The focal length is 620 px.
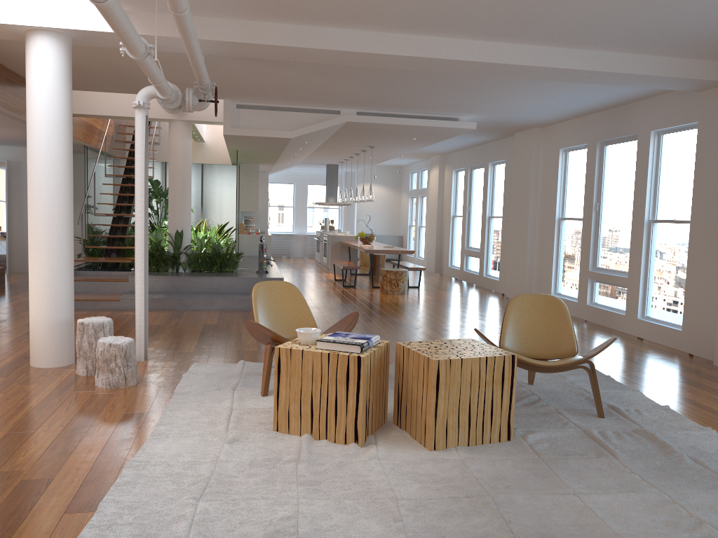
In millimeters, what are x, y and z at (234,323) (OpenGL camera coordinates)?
(-1428, -632, -7136)

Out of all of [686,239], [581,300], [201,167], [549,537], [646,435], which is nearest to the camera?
[549,537]

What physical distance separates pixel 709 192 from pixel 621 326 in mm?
2007

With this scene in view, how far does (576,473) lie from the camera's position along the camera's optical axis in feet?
10.5

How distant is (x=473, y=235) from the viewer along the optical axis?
12.5 meters

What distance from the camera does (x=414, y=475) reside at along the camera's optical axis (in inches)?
122

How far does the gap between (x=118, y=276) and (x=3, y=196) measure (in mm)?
4332

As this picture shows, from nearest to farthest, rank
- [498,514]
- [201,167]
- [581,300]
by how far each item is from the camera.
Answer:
[498,514]
[581,300]
[201,167]

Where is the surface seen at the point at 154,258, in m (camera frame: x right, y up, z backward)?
(-2.96, 0.15, -9.01)

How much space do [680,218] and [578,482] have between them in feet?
14.9

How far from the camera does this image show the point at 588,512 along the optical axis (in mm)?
2757

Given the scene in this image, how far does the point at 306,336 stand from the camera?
366 cm

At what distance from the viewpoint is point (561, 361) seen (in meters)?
4.08

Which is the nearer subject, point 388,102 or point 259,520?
point 259,520

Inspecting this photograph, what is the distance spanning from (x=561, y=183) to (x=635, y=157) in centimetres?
170

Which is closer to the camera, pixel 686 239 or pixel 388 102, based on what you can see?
pixel 686 239

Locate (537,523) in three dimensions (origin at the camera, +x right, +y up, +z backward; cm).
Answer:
(76, -109, -266)

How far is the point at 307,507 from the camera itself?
272 cm

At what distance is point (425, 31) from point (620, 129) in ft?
11.8

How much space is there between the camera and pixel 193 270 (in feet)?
31.8

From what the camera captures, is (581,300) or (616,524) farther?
(581,300)

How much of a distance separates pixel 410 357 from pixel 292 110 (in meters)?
5.46

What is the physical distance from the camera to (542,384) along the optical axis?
16.2 feet
